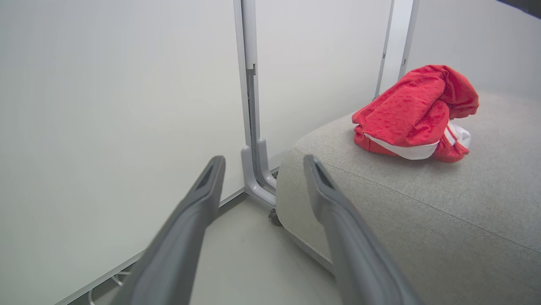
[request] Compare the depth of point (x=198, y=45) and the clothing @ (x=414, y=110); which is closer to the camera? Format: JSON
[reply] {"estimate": "clothing @ (x=414, y=110)"}
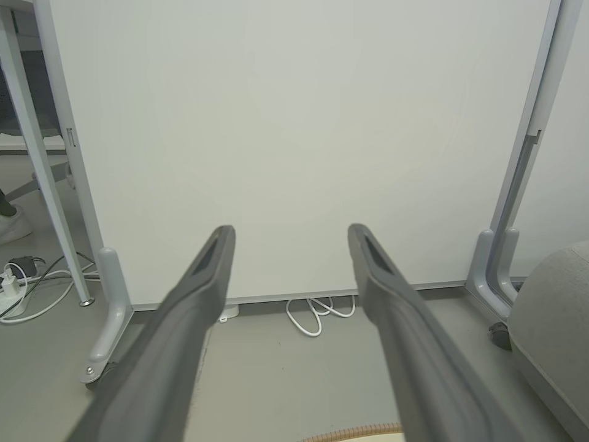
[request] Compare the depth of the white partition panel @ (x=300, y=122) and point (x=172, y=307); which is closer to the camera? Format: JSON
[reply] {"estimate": "point (x=172, y=307)"}
